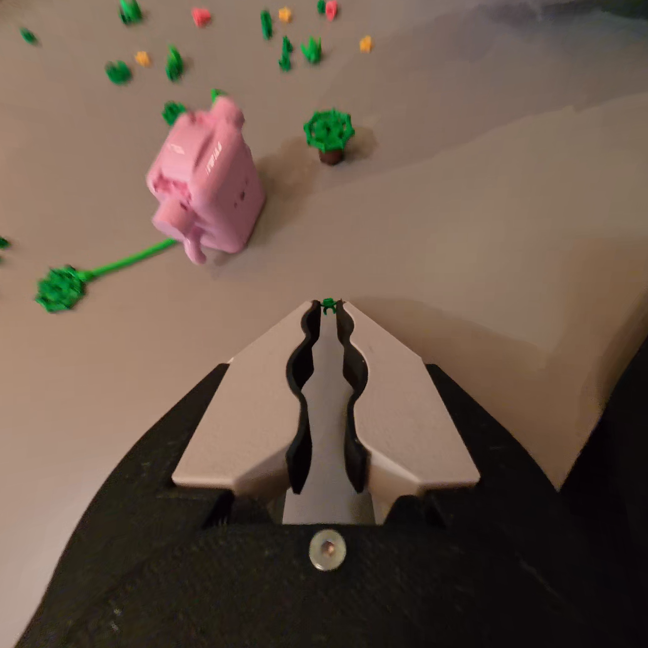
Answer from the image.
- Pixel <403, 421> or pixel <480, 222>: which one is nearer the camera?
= pixel <403, 421>
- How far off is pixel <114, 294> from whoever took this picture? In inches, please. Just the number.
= 7.5
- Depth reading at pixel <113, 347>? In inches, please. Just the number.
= 7.1
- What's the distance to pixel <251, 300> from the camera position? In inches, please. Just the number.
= 7.1
